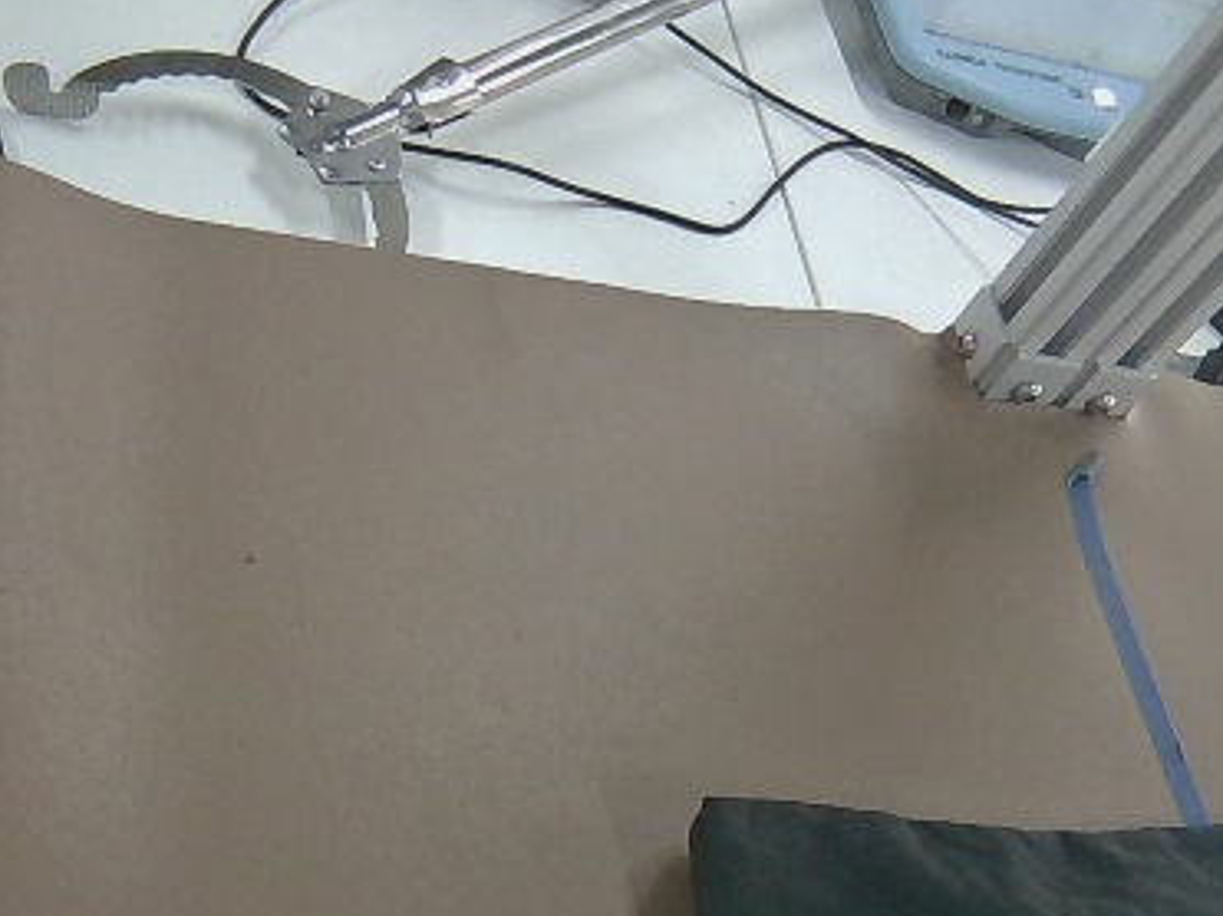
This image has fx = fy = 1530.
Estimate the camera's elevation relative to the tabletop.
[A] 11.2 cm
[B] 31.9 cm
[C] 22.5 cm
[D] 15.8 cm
[B]

